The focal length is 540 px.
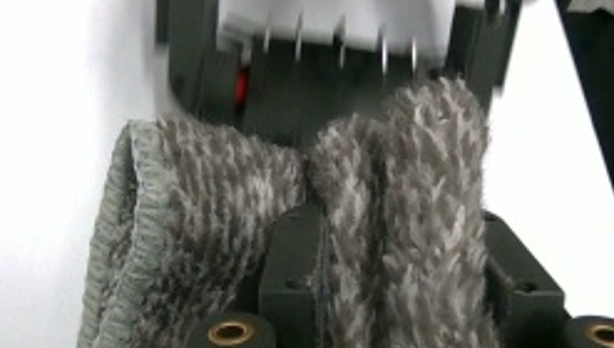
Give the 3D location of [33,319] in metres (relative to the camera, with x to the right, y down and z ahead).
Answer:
(-0.070, 0.038, 0.140)

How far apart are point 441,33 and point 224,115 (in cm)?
9.4

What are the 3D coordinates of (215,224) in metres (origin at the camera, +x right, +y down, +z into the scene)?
(-0.014, 0.008, 0.083)

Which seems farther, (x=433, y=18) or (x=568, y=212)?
(x=433, y=18)

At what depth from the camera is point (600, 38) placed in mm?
314

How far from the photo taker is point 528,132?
0.578 ft

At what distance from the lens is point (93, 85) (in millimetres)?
168

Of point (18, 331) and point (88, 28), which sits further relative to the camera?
point (88, 28)

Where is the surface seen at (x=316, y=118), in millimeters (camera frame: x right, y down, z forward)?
(3, -14, 136)

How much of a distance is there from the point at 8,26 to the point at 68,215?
65 millimetres

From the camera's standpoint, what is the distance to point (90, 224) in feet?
0.496

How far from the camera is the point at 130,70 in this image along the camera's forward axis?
17.1cm

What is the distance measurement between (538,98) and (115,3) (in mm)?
142

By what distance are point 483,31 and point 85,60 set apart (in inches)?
4.60

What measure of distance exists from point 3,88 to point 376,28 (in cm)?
11.7

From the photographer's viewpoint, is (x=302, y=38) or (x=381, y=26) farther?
(x=381, y=26)

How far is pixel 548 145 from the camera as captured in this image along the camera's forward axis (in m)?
0.175

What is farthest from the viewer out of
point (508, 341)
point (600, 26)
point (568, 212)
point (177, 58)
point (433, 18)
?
point (600, 26)

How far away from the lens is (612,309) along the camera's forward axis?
155mm

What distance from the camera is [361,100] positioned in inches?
5.39

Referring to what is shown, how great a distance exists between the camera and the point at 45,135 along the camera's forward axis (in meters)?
0.160

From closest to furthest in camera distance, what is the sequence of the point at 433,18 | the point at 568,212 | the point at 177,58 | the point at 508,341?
1. the point at 508,341
2. the point at 177,58
3. the point at 568,212
4. the point at 433,18

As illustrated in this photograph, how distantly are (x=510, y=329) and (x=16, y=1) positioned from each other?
0.573 ft
